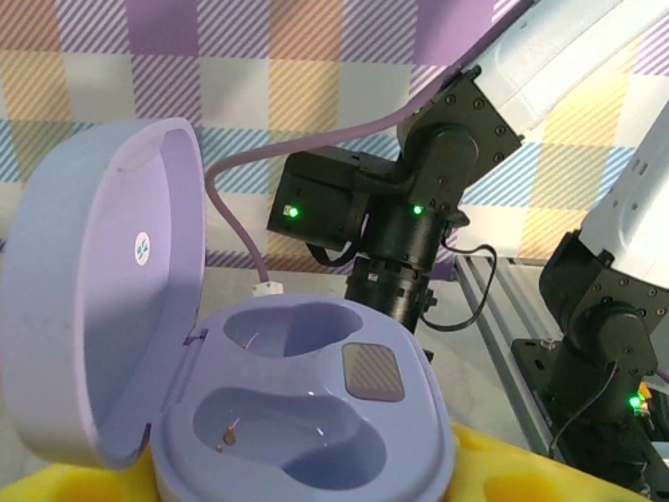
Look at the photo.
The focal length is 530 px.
The estimated depth of the open lavender case at x=294, y=447 from the camera is 7 centimeters.
The estimated depth of the surface at x=121, y=32 from the camera is 63 centimeters.
The estimated depth of the surface at x=22, y=90 from the camera is 66 centimeters.
The estimated depth of the surface at x=386, y=26 from the camera is 63 centimeters.
The estimated depth of the surface at x=534, y=12 from the camera is 32 centimeters.
The estimated depth of the surface at x=192, y=426 from the camera is 7 centimeters.
